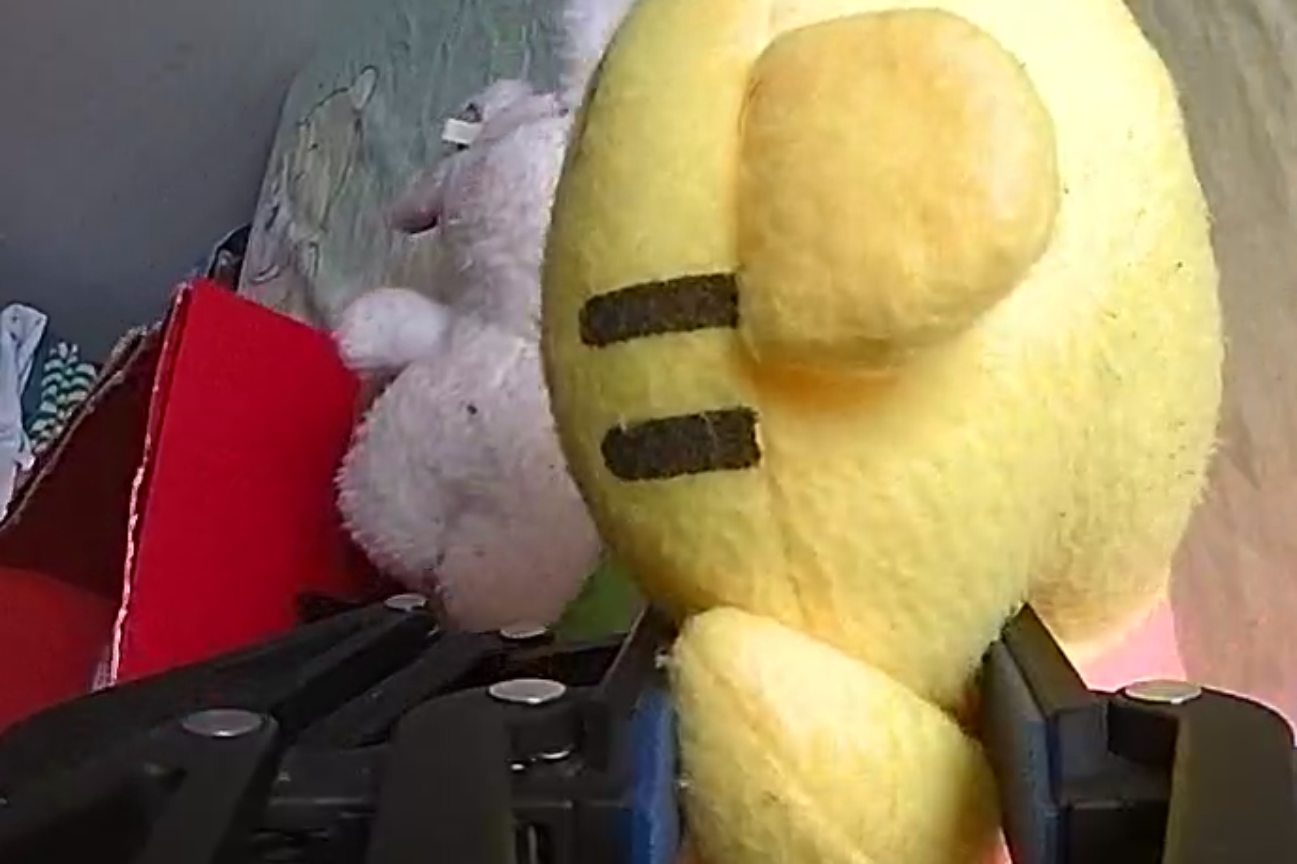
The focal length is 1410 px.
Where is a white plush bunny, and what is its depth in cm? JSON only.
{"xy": [458, 496], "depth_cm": 31.5}
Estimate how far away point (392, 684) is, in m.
0.181
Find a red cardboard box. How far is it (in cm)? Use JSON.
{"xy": [176, 529], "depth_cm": 37.3}
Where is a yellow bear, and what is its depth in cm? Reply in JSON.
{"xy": [887, 360], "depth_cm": 11.1}
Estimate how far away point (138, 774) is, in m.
0.078
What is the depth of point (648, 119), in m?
0.117
